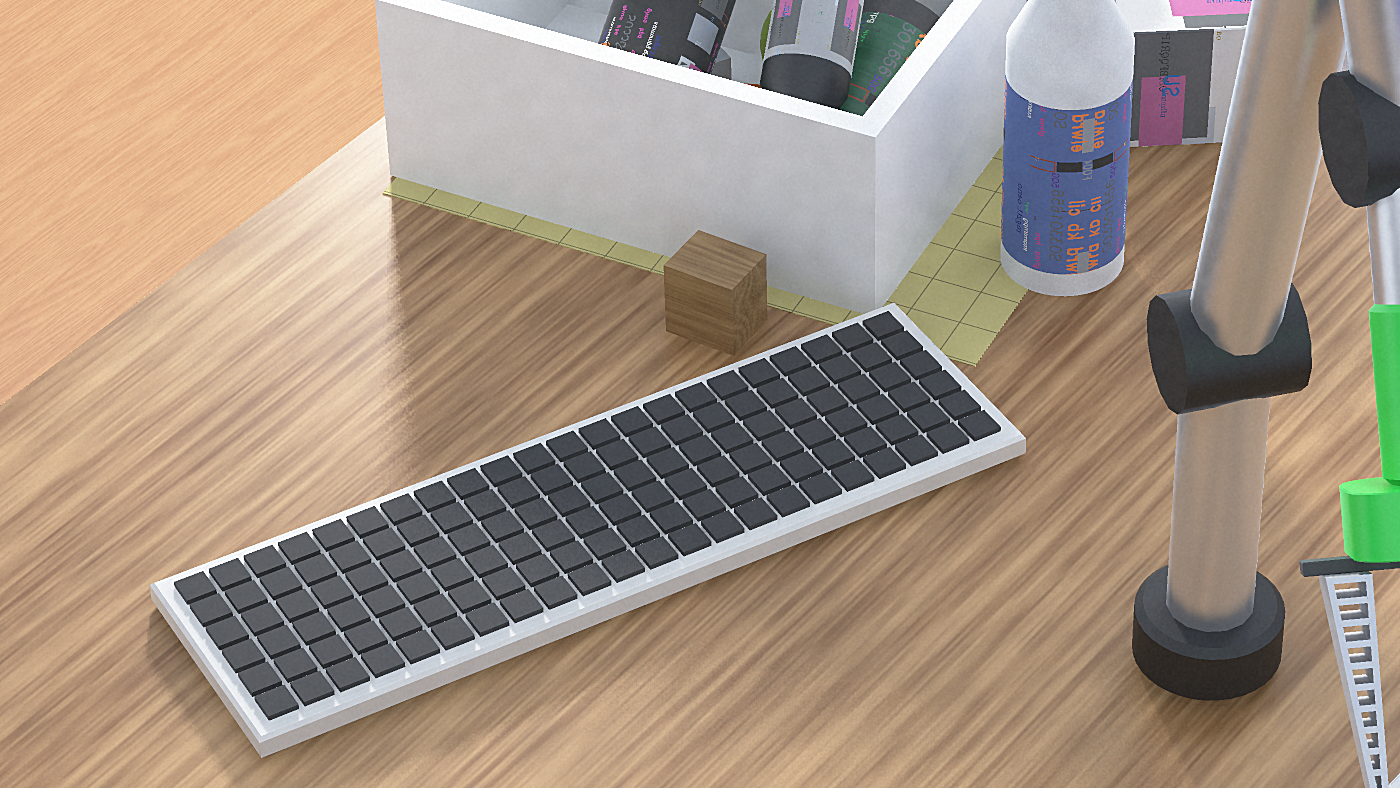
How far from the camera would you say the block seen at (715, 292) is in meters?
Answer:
~2.26m
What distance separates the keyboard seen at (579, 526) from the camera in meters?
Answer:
~2.16m
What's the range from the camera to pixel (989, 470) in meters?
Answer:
~2.21m
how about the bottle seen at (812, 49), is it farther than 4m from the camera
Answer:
no
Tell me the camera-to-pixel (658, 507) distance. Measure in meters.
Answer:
~2.17m
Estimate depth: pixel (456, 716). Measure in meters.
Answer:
~2.08m
